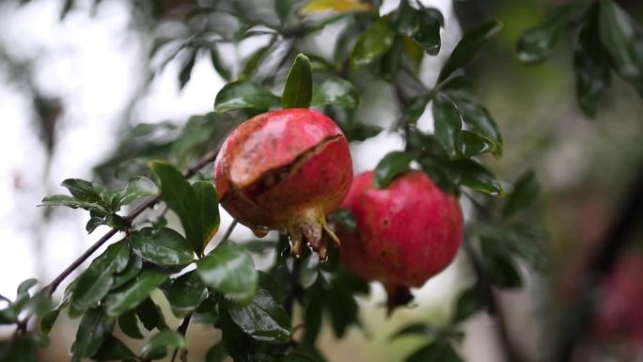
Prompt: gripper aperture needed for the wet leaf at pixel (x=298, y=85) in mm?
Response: Approx. 14 mm

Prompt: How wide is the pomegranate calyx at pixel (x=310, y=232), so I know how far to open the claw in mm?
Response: Approx. 24 mm

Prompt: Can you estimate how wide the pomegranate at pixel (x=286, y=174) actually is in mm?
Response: Approx. 77 mm

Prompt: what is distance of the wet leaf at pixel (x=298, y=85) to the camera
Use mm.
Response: Approx. 527 mm

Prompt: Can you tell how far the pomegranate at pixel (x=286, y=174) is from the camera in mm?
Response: Approx. 473 mm

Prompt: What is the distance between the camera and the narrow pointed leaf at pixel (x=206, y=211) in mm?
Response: Approx. 484 mm

